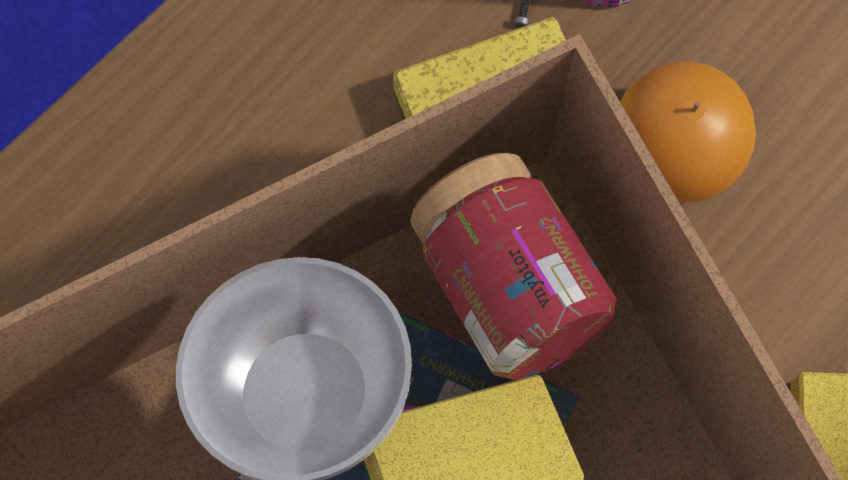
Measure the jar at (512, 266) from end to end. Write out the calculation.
Real span ~ 11.0 cm
Edges: (455, 170), (567, 358)
Apparent span = sqrt((567 - 455)**2 + (358 - 170)**2) = 219 px
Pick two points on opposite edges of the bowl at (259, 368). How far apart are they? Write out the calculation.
Real span ~ 11.2 cm
Edges: (176, 368), (411, 368)
Apparent span = 411 - 176 = 235 px
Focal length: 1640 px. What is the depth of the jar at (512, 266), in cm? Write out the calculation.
Distance from the camera = focal length * real span / apparent span = 1640 * 11.0 / 219 = 82.4 cm
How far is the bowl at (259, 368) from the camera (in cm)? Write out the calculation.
Distance from the camera = focal length * real span / apparent span = 1640 * 11.2 / 235 = 78.2 cm
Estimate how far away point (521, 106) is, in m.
0.84
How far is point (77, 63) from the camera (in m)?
1.95
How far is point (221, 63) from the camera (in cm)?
97.5
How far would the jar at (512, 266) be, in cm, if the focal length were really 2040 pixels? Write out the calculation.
Distance from the camera = focal length * real span / apparent span = 2040 * 11.0 / 219 = 102.5 cm
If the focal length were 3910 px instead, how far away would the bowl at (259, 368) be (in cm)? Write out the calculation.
Distance from the camera = focal length * real span / apparent span = 3910 * 11.2 / 235 = 186.3 cm
